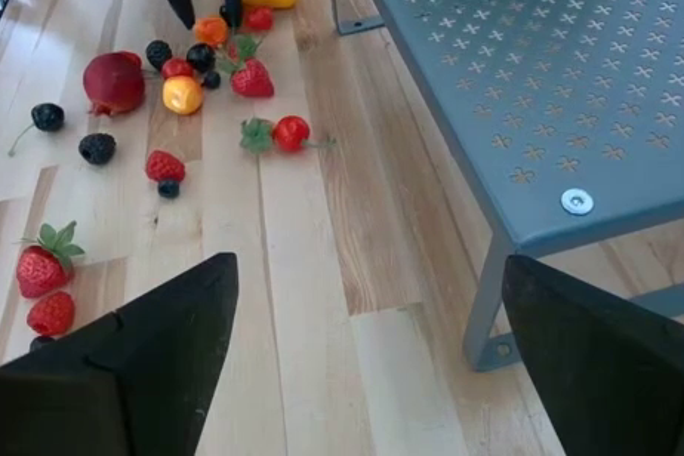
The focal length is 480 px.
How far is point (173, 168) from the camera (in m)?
0.348
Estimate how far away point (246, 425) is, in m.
0.250
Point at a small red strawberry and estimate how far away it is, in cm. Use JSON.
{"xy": [258, 18], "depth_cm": 44.5}
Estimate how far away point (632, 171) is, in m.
0.158
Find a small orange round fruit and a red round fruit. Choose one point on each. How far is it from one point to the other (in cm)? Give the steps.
Small orange round fruit: pixel (182, 95), depth ≈ 38.1 cm
Red round fruit: pixel (290, 131), depth ≈ 34.7 cm
Offset in the image plane ≈ 9.4 cm
Depth offset = 38.1 − 34.7 = 3.4 cm
Distance = √(offset in the image plane² + depth offset²) = √(9.4² + 3.4²) = 10.0 cm
